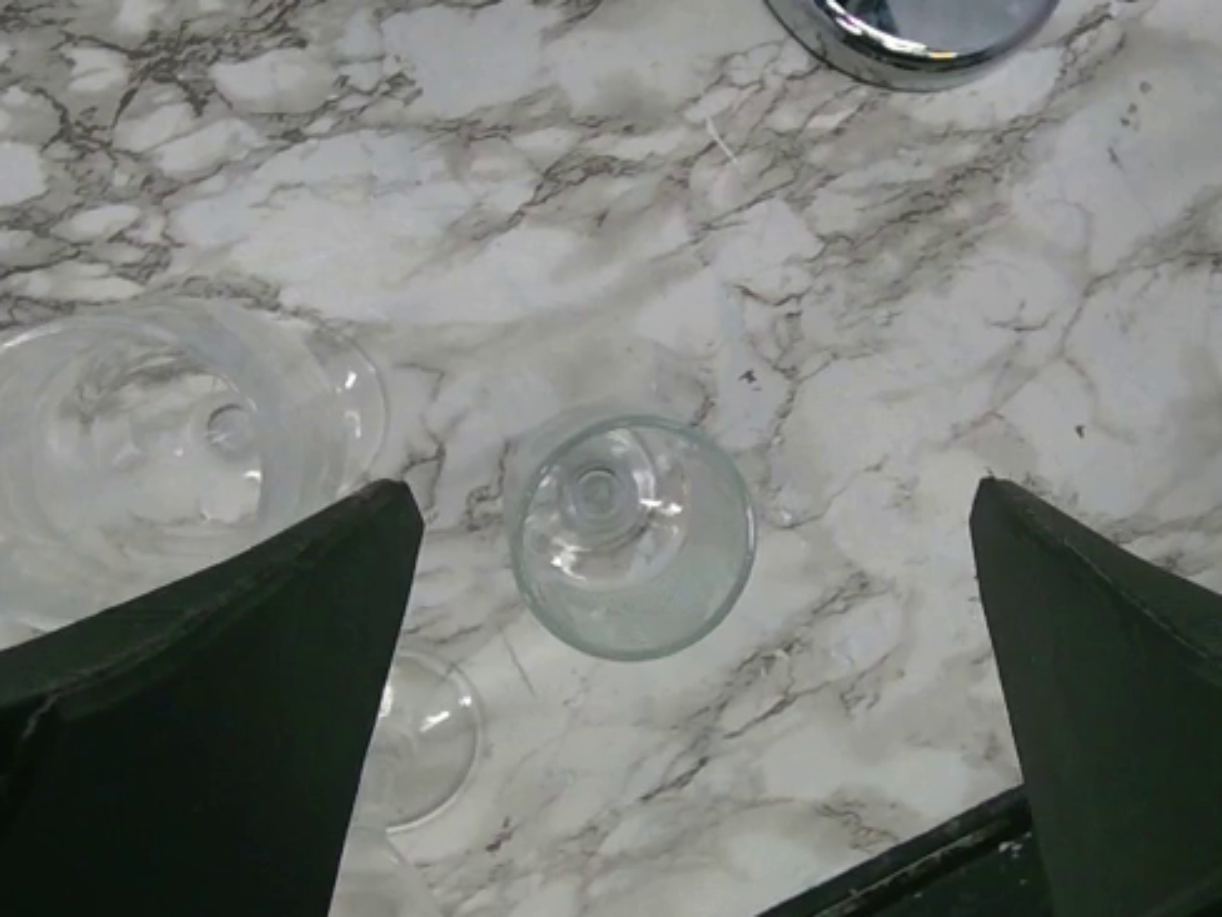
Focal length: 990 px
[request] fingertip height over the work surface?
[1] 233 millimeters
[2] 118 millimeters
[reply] 1
